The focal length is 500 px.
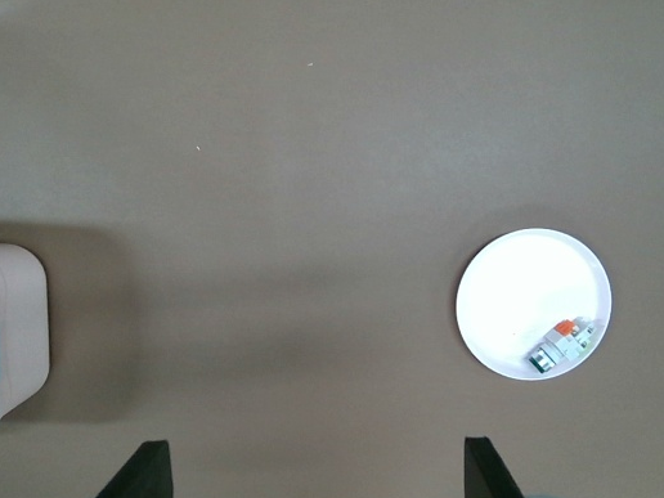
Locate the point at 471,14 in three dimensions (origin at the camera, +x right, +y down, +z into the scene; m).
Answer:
(0.162, -0.271, 0.577)

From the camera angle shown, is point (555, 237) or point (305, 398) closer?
point (555, 237)

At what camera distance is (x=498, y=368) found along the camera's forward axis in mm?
597

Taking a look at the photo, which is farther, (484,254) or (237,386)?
(237,386)

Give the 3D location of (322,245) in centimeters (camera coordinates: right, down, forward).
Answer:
(-1.1, -0.4, 61.0)

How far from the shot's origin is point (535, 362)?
0.58 m

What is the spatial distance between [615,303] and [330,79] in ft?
1.44

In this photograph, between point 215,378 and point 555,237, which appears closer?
point 555,237

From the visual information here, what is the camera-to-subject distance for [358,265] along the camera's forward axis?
609 millimetres

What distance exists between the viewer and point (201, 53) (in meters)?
0.60

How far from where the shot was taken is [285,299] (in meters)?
0.62

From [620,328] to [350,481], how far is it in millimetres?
391

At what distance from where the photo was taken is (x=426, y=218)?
60.0 centimetres

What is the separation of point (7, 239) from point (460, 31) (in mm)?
609

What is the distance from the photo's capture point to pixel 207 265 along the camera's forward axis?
0.62 m

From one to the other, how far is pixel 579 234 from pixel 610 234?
0.04m

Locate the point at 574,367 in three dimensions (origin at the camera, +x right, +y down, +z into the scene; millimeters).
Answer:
(295, 144, 588)

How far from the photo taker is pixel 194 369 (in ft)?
2.08

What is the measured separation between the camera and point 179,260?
0.62 metres

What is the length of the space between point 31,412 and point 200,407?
22.5 centimetres

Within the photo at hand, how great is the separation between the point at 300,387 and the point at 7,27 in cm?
56.2
